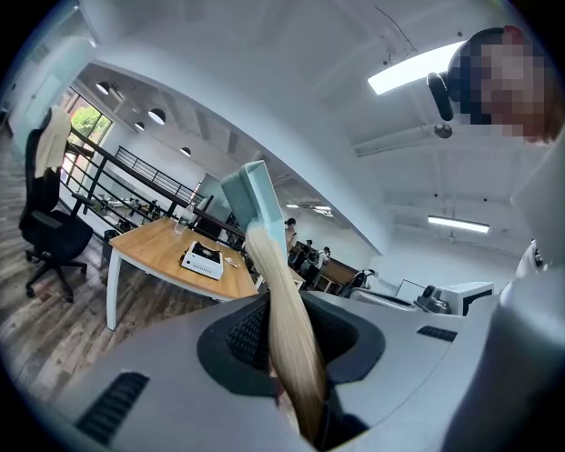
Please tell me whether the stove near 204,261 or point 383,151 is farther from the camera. point 383,151
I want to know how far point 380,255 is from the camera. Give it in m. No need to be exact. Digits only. 3.4
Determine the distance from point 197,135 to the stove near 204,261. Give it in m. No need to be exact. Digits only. 7.1
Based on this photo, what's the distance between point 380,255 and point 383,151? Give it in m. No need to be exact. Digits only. 2.8
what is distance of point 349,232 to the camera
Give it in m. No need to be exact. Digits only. 4.8
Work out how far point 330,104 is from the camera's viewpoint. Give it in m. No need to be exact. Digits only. 1.8
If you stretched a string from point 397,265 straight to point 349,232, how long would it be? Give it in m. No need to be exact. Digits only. 2.1
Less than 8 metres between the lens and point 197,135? yep
